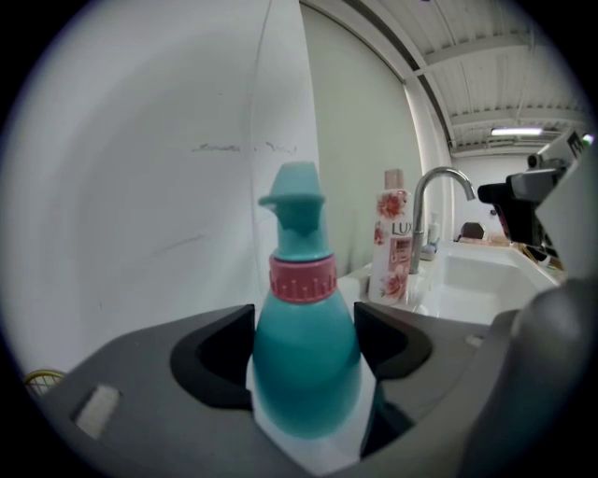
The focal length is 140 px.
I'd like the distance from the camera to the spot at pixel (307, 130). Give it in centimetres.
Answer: About 17.2 cm
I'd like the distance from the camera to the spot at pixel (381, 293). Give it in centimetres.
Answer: About 19.9 cm
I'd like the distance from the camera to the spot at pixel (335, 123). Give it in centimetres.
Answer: About 39.6 cm
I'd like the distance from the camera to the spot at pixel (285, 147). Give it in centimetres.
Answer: About 15.9 cm
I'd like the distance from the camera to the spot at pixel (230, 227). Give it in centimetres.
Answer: About 13.8 cm
